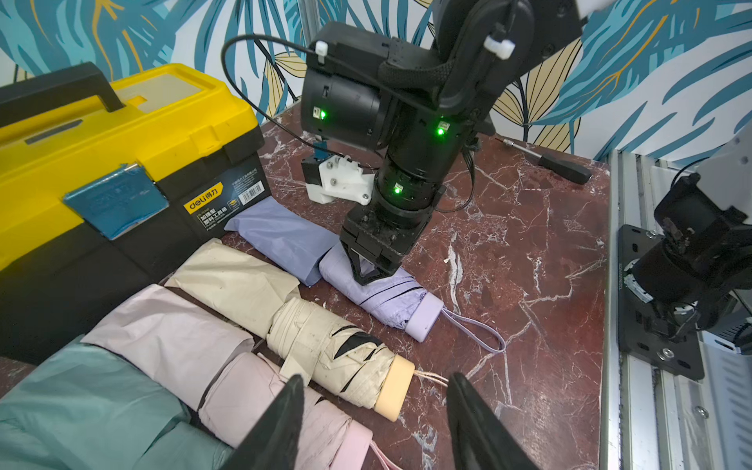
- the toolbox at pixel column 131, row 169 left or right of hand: Left
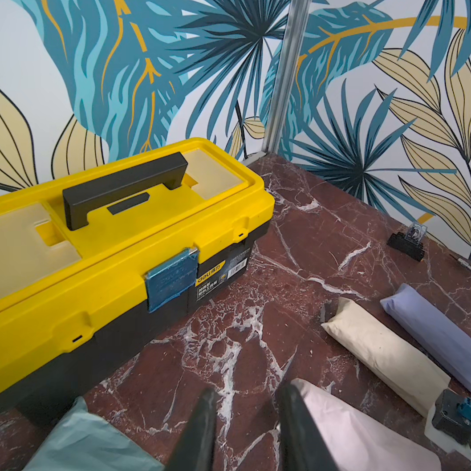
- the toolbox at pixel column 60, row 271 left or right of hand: Left
